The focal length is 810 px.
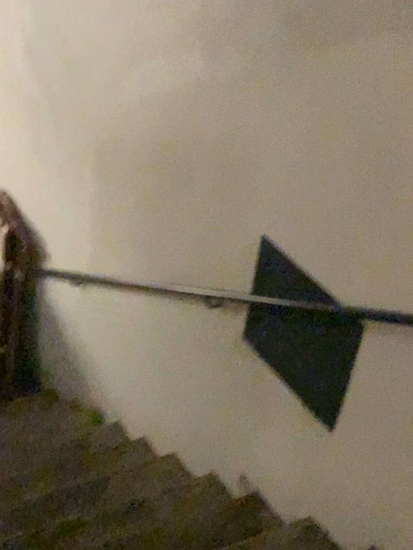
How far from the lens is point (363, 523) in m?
2.68

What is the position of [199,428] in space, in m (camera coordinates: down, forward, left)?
(0.69, 3.60, 0.03)

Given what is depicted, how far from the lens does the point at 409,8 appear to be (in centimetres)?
209

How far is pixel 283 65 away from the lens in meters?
2.61

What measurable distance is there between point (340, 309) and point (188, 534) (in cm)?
104

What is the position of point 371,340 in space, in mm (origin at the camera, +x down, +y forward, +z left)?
(204, 2502, -517)

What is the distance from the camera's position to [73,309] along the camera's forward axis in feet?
15.6

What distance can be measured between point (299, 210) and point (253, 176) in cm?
28

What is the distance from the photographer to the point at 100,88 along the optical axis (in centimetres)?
390

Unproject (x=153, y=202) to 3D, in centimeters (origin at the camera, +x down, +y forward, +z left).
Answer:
(-32, 363, 23)

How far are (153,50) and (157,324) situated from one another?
49.1 inches

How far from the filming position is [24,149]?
5.04 m

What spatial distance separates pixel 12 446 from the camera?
13.6 ft

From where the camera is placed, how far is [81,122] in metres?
4.19

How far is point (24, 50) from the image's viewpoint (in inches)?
186
